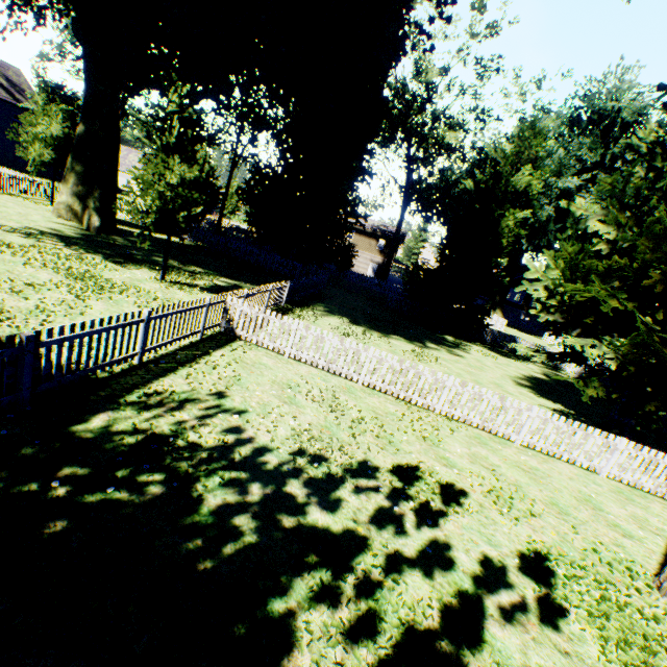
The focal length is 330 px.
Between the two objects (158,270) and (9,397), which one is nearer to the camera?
(9,397)

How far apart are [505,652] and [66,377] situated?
7.76 meters

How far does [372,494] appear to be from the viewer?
19.7 feet

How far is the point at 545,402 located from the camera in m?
15.5

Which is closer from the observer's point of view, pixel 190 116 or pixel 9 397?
pixel 9 397

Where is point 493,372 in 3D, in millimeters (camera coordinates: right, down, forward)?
(8589, 2098, 17906)

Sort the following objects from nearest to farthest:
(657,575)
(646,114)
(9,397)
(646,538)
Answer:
(9,397) < (657,575) < (646,538) < (646,114)

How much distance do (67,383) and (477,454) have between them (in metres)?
9.23

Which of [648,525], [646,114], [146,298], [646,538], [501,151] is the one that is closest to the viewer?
[646,538]

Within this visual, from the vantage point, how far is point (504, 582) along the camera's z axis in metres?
5.09

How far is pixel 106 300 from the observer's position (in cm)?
1062

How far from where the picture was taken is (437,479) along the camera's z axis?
699 centimetres

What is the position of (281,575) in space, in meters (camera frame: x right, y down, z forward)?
(-0.64, 2.99, 4.12)

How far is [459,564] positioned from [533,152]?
25.6 m

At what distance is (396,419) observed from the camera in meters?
9.03

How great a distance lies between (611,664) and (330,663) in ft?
12.8

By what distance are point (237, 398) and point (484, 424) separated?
7288 mm

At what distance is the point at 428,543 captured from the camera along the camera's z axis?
534 cm

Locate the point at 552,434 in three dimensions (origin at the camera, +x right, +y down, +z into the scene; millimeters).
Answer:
(6388, 2928, 9711)

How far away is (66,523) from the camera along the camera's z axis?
3.91m

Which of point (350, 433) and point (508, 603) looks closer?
point (508, 603)

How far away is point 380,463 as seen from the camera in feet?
22.9

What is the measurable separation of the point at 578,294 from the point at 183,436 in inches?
561
